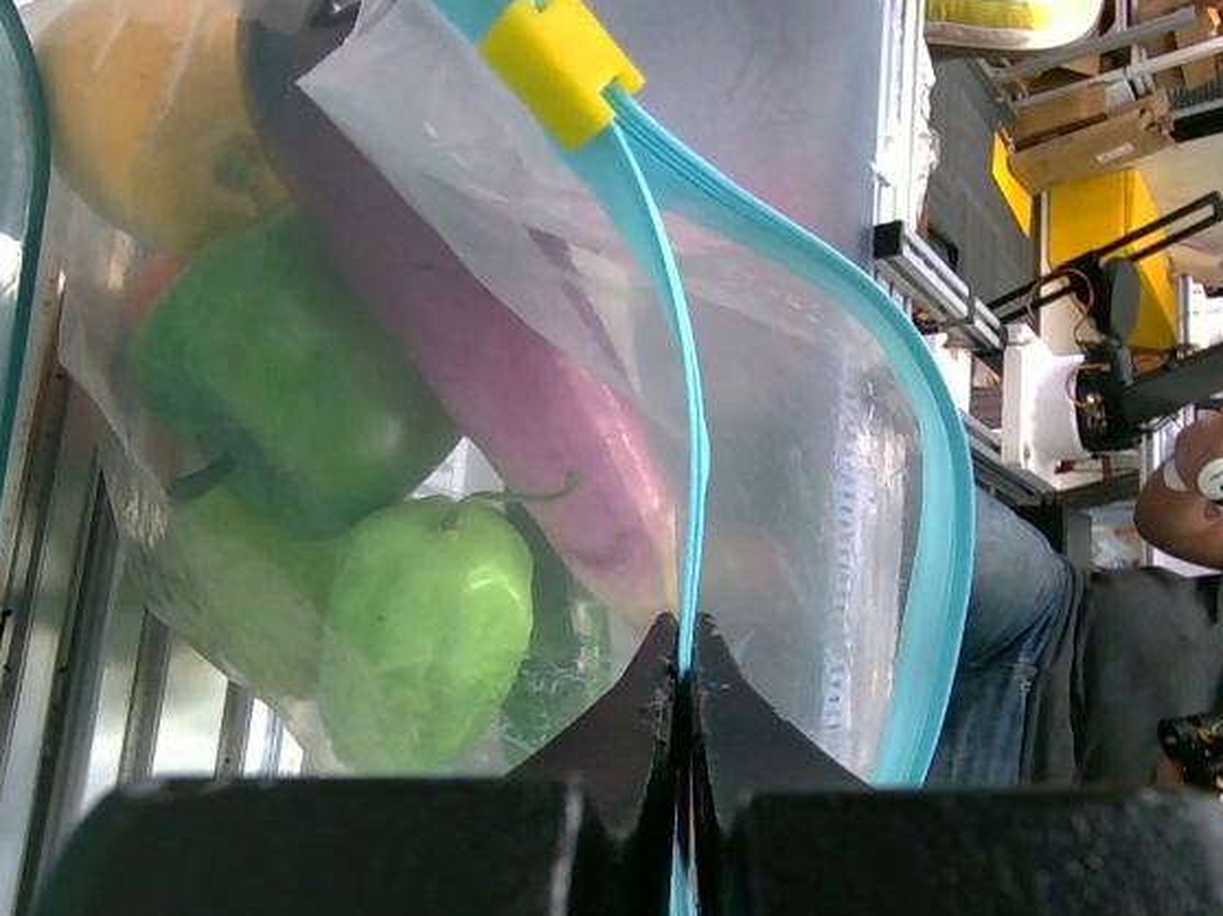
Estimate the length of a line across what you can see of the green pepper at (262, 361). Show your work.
Physical size ≈ 6.4 cm
Endpoints: (191, 264), (373, 511)
Size in pixels = √((373 − 191)² + (511 − 264)²) = 307 px
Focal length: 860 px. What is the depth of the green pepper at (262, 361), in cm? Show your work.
Depth = focal length × physical size ÷ size in pixels = 860 × 6.4 ÷ 307 = 17.9 cm
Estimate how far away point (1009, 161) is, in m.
3.648
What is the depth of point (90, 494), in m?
0.269
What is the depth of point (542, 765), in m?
0.085
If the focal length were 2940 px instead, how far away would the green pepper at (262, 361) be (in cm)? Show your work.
Depth = focal length × physical size ÷ size in pixels = 2940 × 6.4 ÷ 307 = 61.3 cm
